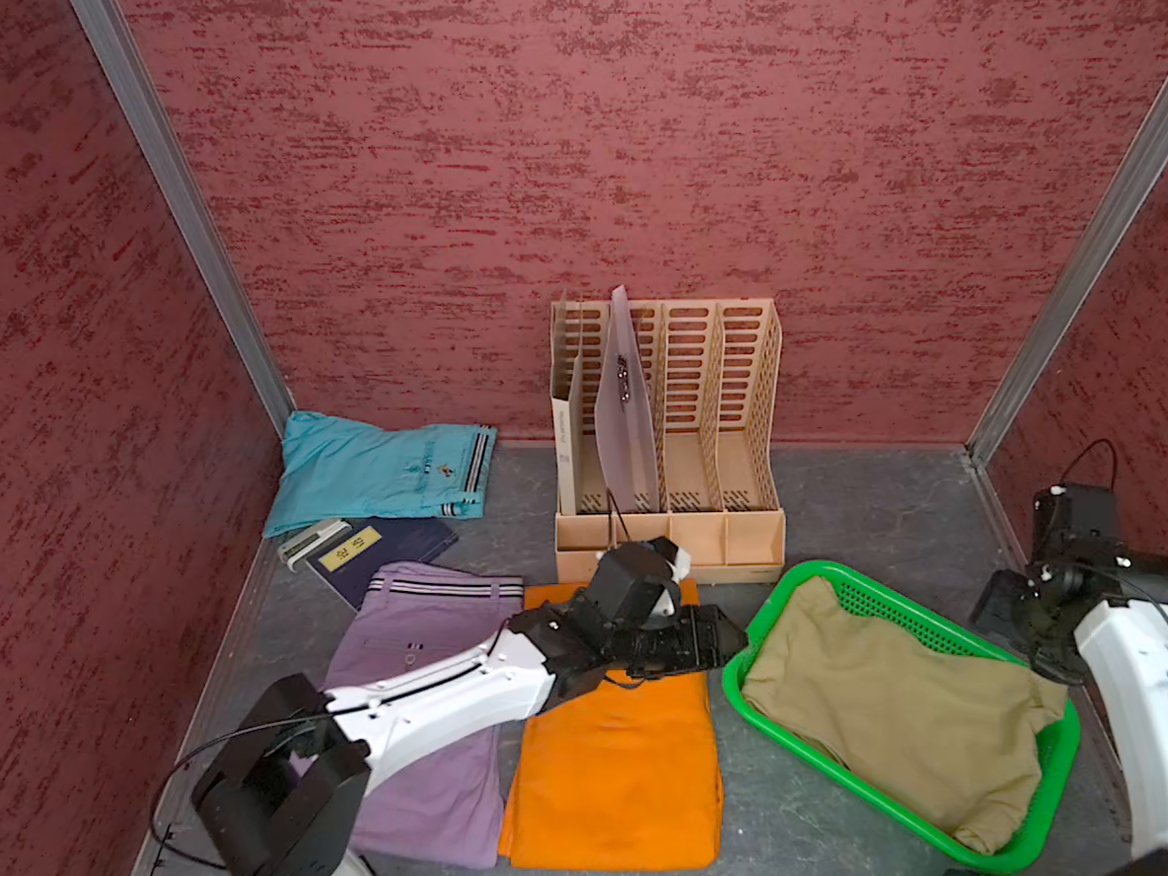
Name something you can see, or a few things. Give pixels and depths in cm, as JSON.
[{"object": "lilac paper folder", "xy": [627, 450], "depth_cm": 120.1}, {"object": "cardboard sheet in organizer", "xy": [565, 411], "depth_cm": 86.4}, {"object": "dark blue book", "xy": [349, 568], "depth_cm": 105.3}, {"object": "folded teal shirt", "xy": [334, 470], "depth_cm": 115.5}]
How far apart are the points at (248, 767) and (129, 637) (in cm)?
50.5
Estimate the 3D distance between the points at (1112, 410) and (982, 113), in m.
0.423
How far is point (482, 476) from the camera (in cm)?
117.1
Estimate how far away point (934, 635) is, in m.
0.915
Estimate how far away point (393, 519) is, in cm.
110.8
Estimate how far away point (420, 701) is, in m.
0.505
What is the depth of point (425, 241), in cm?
97.2
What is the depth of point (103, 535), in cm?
79.1
